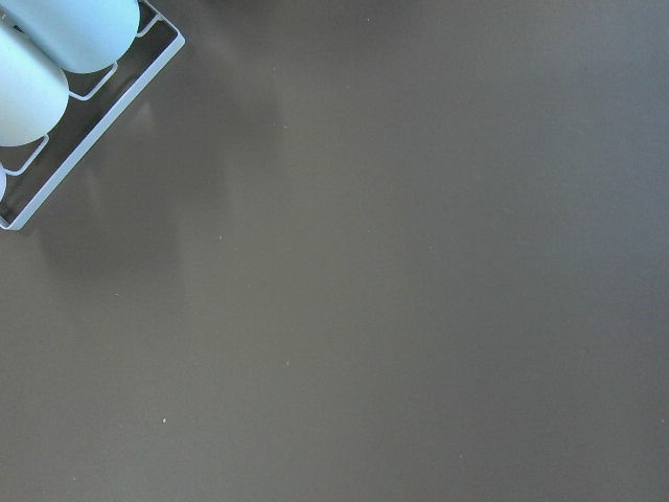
the spot at pixel <627, 432> camera depth (cm)	41
the spot at pixel <505, 366> camera depth (cm)	41
the spot at pixel <162, 428> camera depth (cm)	42
the spot at pixel <229, 18> camera depth (cm)	43
the spot at pixel <227, 322> camera depth (cm)	42
the spot at pixel <243, 113> camera depth (cm)	43
